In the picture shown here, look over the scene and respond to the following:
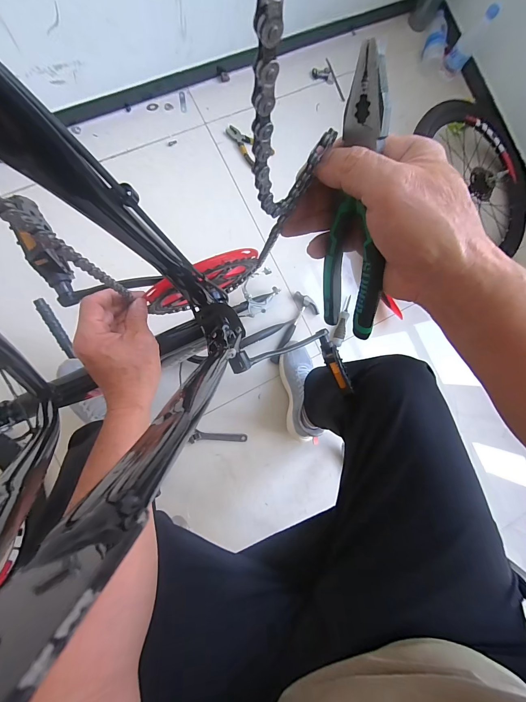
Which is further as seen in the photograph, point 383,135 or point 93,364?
point 93,364

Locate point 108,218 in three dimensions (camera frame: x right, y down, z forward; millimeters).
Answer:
(-89, -76, 173)

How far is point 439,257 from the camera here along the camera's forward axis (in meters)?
0.179

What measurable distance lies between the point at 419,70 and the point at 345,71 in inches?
11.74

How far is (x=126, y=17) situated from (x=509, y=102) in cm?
124.0

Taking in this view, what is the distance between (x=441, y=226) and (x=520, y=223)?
119.8cm

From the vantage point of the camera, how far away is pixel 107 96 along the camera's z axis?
2.758ft

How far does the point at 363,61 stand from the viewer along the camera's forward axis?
0.176 metres

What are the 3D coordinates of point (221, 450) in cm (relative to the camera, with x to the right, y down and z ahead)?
(-12.2, 29.2, 88.7)

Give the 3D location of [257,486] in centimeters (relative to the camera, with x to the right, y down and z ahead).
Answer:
(-1.6, 40.0, 88.9)

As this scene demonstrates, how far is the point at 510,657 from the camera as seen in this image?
321 mm

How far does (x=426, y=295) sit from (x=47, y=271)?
1.186 ft

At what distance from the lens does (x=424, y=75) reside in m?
1.040

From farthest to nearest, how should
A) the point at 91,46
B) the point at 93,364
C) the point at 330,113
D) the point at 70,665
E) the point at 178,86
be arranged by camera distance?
the point at 330,113
the point at 178,86
the point at 91,46
the point at 93,364
the point at 70,665

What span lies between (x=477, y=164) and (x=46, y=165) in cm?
126.0

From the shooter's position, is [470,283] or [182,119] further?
[182,119]

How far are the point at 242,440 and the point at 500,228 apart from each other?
1.067 meters

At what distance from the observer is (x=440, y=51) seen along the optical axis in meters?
0.989

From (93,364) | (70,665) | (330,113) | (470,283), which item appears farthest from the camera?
(330,113)

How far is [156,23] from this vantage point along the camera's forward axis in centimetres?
73.7

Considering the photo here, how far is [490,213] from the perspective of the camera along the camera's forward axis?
991mm

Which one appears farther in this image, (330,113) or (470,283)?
(330,113)

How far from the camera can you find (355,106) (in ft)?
0.625
